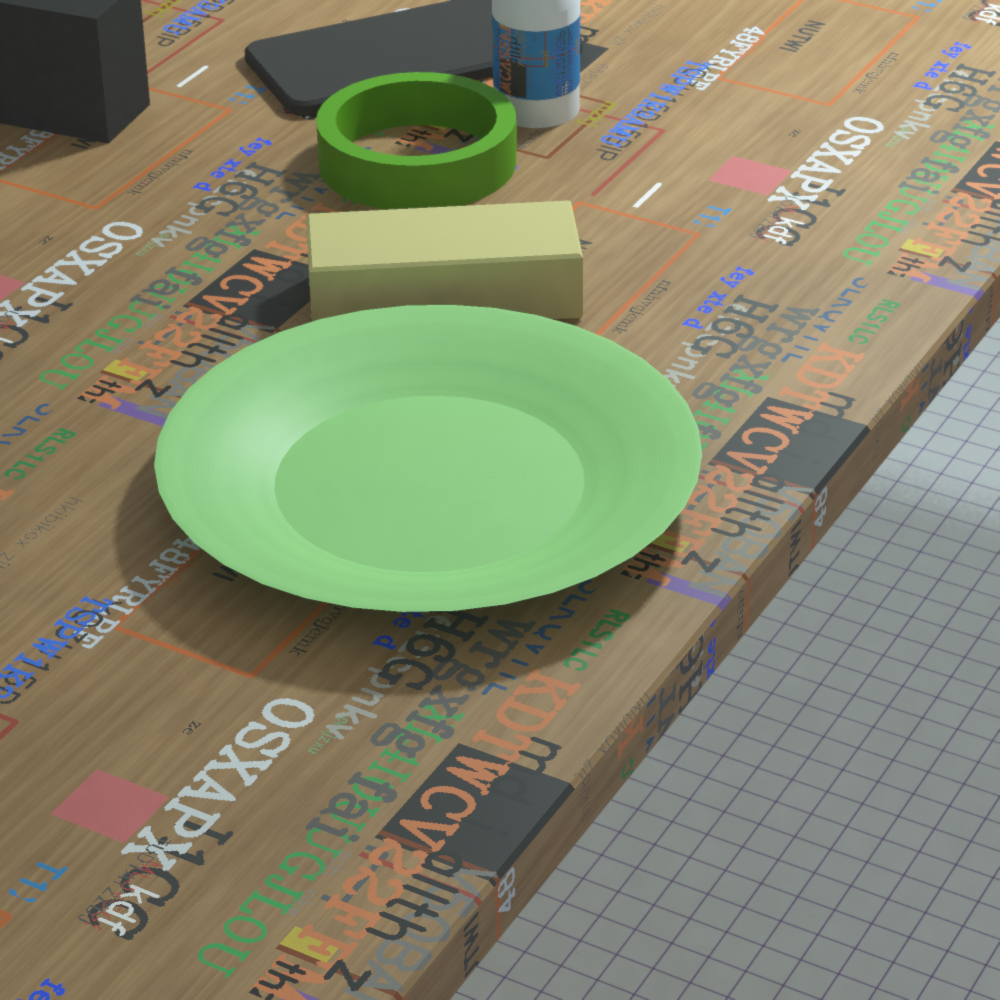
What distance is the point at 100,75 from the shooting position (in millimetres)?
1374

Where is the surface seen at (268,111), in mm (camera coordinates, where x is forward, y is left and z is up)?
(1420, 114, 191)

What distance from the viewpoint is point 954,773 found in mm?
2247

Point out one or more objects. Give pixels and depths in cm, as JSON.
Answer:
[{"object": "phone", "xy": [375, 51], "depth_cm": 145.5}]

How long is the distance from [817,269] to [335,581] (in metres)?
0.320

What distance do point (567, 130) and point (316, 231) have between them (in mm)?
193

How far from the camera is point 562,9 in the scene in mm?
1372

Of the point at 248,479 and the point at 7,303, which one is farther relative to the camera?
the point at 7,303

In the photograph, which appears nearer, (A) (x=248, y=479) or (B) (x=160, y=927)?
(B) (x=160, y=927)

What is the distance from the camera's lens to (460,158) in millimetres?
1329

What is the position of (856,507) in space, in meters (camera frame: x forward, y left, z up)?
(2.540, -0.313, -0.007)

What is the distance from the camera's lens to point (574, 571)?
3.536ft

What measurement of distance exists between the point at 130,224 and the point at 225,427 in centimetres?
19.9

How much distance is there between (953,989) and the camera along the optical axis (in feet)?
6.742

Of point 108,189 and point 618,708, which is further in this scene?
point 108,189

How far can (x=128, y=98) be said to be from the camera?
140.4 cm

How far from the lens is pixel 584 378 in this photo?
119.4 cm

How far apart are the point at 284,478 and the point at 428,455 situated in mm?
59
